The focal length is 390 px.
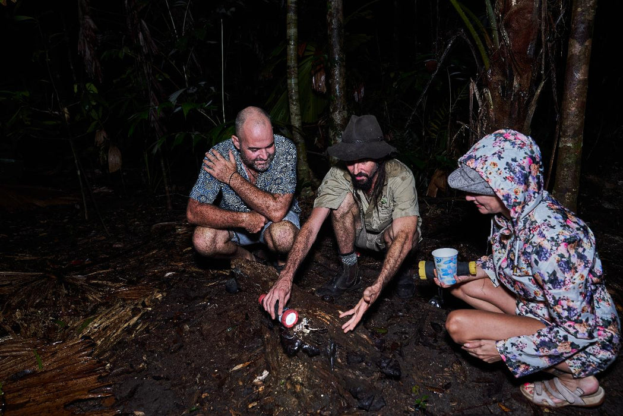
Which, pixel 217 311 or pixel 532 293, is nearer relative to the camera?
pixel 532 293

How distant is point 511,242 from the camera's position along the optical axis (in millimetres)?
2123

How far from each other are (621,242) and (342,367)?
11.1 feet

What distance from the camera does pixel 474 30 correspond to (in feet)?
9.78

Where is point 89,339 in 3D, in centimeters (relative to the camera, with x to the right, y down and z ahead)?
(-169, 100, 301)

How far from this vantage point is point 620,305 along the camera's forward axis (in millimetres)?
2982

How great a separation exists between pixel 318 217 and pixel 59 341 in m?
2.19

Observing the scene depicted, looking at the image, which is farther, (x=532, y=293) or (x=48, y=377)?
(x=48, y=377)

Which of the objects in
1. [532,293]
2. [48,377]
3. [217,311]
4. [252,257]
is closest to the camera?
[532,293]

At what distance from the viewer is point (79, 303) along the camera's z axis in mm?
3428

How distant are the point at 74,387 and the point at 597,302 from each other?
10.2 feet

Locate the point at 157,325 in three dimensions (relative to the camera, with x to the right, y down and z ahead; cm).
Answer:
(-123, 94, 314)

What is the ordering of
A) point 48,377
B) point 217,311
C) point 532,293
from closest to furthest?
point 532,293
point 48,377
point 217,311

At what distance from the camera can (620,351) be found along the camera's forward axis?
2.57 metres

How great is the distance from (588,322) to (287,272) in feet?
5.68

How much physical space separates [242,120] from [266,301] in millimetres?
1452

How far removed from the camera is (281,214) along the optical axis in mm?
3258

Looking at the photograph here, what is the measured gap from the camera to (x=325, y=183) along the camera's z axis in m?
3.17

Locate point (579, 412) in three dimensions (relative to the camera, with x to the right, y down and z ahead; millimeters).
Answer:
(1481, 1126, 2176)

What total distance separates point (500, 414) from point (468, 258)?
1.85 metres

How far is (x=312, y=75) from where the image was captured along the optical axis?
514 cm

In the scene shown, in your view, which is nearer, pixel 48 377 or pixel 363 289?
pixel 48 377

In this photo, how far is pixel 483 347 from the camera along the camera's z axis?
2184 millimetres
